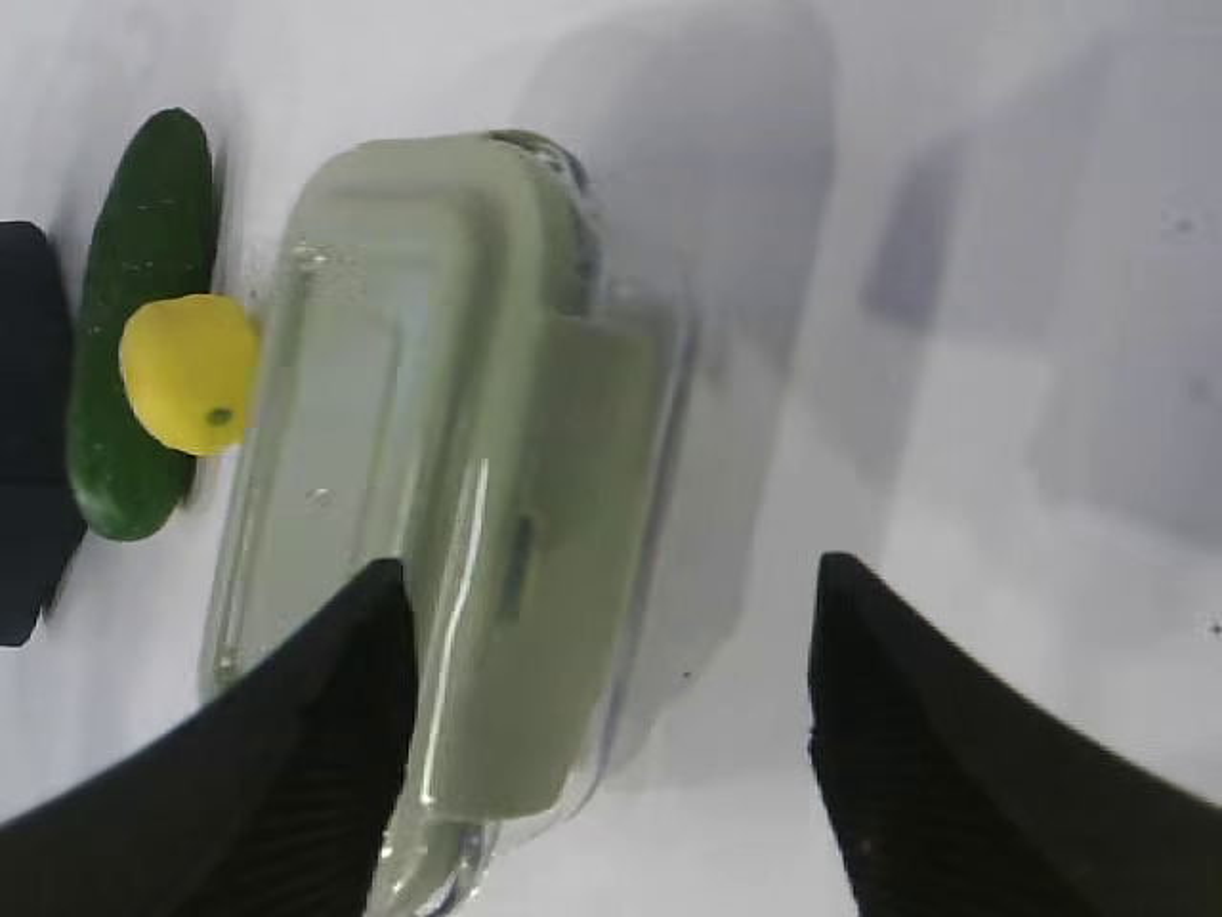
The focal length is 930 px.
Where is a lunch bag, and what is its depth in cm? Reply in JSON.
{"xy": [29, 430], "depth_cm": 43.6}
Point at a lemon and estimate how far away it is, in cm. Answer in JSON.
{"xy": [184, 373], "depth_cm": 30.5}
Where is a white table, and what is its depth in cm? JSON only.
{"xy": [993, 480], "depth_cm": 14.7}
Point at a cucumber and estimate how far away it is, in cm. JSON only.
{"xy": [157, 220], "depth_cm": 36.6}
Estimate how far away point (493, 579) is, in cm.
14.9
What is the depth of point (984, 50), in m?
0.156
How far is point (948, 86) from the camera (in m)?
0.160
